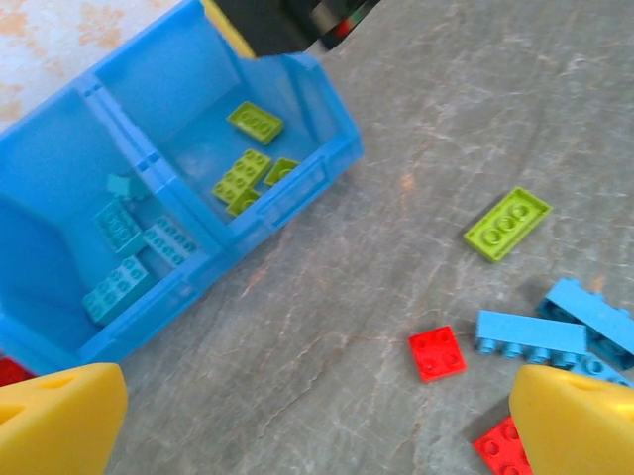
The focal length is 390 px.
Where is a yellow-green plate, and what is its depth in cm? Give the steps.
Pixel: (507, 225)
Opposite edges: (492, 207), (522, 239)
Size in the image = √((522 - 492)² + (239 - 207)²) = 44 px
Actual size ≈ 3.4 cm
Depth = focal length × actual size / size in the image = 390 × 3.4 / 44 = 30.1 cm
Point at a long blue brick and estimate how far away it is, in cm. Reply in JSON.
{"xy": [529, 335], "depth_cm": 25.3}
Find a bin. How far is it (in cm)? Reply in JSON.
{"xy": [331, 158], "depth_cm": 33.6}
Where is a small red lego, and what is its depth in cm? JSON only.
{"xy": [437, 353], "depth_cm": 27.4}
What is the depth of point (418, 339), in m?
0.281
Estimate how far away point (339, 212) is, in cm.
37.0
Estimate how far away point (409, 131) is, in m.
0.392
